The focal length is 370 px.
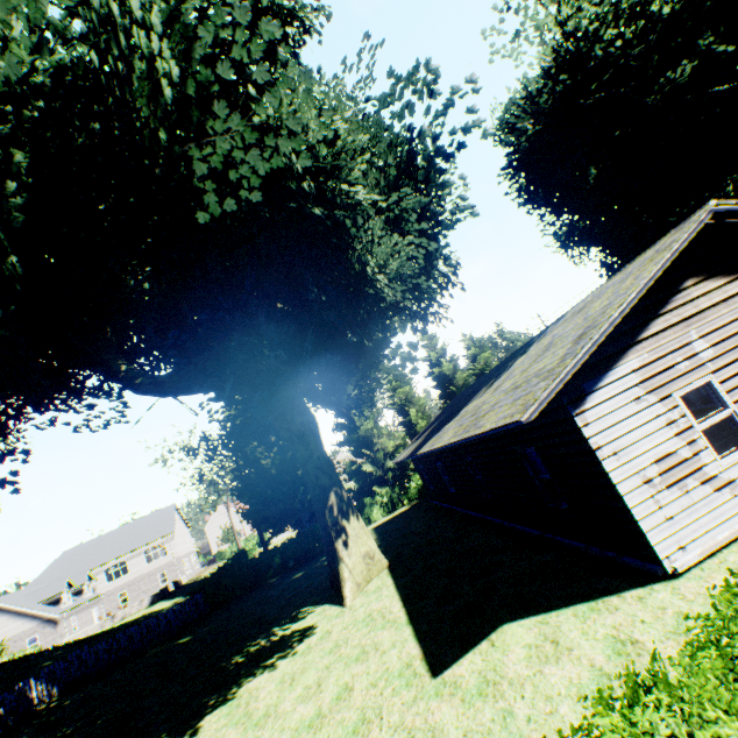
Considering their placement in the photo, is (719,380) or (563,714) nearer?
(563,714)

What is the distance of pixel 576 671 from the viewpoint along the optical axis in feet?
18.2

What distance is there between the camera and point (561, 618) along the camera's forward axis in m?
6.91

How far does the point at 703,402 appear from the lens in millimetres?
15398

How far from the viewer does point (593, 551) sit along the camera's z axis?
8405mm

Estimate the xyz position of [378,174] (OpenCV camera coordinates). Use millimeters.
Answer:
(357, -7353, 14037)

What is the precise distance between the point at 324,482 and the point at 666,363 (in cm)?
1242

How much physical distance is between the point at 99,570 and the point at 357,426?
45221 millimetres

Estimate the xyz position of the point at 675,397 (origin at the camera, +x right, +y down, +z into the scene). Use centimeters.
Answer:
(612, 57, 745)

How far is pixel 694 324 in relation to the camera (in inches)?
313

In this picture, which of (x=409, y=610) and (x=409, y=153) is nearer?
(x=409, y=610)

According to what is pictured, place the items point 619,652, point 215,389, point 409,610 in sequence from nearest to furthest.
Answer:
point 619,652, point 409,610, point 215,389

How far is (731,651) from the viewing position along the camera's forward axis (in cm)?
273

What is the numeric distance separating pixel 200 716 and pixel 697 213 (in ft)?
57.8

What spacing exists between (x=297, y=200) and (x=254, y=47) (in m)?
3.93

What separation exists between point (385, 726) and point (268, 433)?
1667 centimetres

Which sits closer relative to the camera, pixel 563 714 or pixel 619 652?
pixel 563 714

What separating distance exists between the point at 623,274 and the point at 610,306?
9.66 feet

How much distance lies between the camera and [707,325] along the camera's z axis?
26.1ft

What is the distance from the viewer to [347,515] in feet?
51.0

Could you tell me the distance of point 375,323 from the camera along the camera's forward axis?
36.7 ft

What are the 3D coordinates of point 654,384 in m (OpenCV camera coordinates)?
(5.76, 0.31, 7.52)

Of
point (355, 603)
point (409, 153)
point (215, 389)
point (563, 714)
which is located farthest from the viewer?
point (215, 389)
